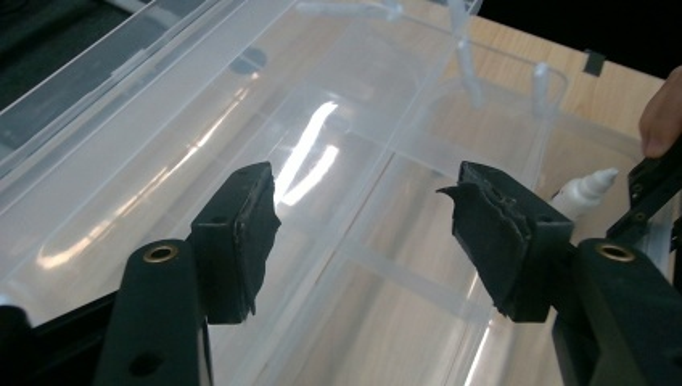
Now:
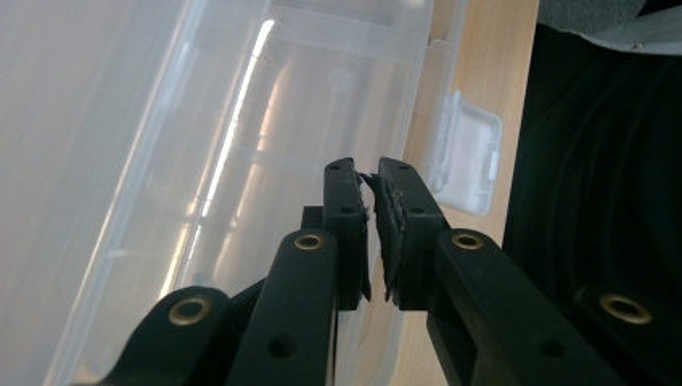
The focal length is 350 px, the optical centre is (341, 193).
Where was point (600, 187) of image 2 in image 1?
out of view
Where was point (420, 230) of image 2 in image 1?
on the gripper
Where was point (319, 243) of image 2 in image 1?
on the gripper
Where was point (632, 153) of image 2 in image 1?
out of view
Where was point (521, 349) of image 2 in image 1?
on the gripper
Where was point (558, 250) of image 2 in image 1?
out of view
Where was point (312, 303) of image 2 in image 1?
on the gripper
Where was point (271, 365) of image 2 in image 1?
on the gripper
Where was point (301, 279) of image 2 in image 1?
on the gripper
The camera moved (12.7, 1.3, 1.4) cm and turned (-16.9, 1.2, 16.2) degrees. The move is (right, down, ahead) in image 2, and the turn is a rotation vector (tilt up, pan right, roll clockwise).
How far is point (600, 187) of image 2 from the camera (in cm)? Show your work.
Same point in image 1: out of view, so can't triangulate
Depth by eye ~ 28.6 cm
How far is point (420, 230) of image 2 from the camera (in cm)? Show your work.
Same point in image 1: it moves with the camera, so can't triangulate
Depth by eye ~ 8.3 cm
